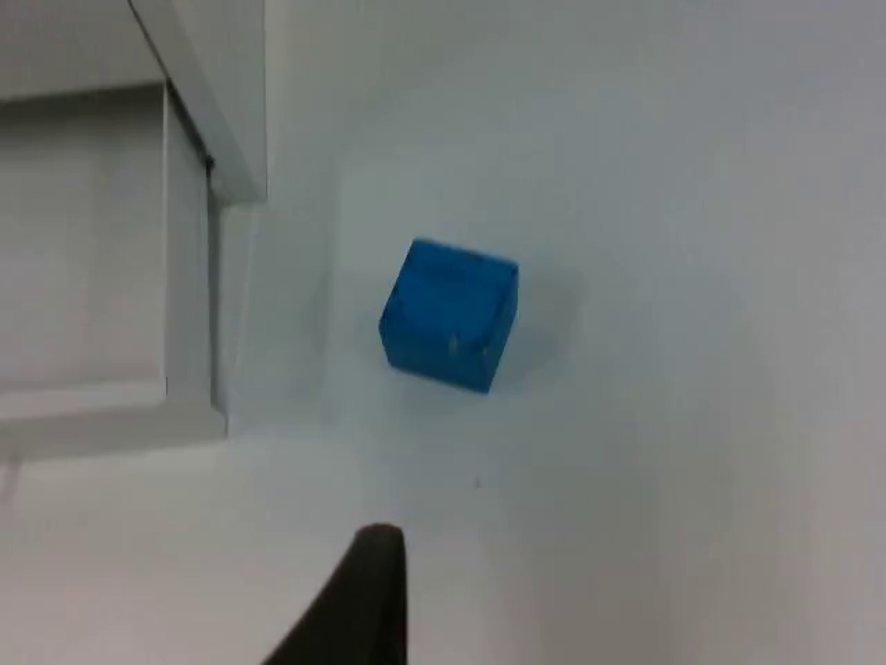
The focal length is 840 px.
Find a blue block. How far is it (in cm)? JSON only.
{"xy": [450, 313], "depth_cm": 36.3}
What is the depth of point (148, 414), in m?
0.340
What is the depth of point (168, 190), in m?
0.370
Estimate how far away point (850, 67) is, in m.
0.480
